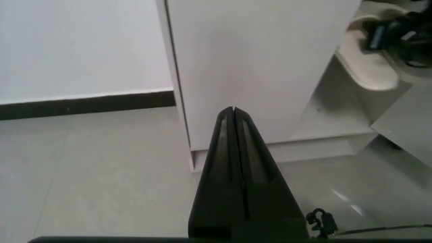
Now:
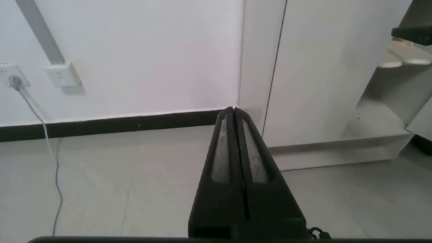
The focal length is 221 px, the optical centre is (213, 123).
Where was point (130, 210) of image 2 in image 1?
[46, 213]
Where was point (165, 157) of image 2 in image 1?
[96, 148]
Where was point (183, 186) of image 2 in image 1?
[110, 185]
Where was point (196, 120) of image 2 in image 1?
[136, 103]
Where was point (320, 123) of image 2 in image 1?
[259, 125]
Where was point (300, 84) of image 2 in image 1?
[218, 83]
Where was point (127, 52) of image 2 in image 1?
[20, 24]
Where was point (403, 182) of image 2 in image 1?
[362, 183]
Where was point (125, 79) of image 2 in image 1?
[32, 57]
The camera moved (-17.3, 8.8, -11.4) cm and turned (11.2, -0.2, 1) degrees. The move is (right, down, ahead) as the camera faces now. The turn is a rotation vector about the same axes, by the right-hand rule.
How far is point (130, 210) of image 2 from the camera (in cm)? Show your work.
In image 1: (46, 213)
Lens distortion: small
Without the rotation = (46, 213) rotated by (-11.2, 0.2, -1) degrees = (31, 272)
Disparity in x = 31 - 130 = -99 px
Pixels from centre = 31 - 213 = -182 px
Depth = (focal length * move right - pixels from centre * move ahead) / disparity = (221 * (-17.3) - (-182) * (-11.4)) / (-99) = (-3823.3 - 2074.8) / (-99) = -5898.1 / (-99) = 59.6 cm
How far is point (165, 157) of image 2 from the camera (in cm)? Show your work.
In image 1: (96, 148)
Lens distortion: small
Without the rotation = (96, 148) rotated by (-11.2, 0.2, -1) degrees = (93, 195)
Disparity in x = 93 - 165 = -72 px
Pixels from centre = 93 - 213 = -120 px
Depth = (focal length * move right - pixels from centre * move ahead) / disparity = (221 * (-17.3) - (-120) * (-11.4)) / (-72) = (-3823.3 - 1368) / (-72) = -5191.3 / (-72) = 72.1 cm
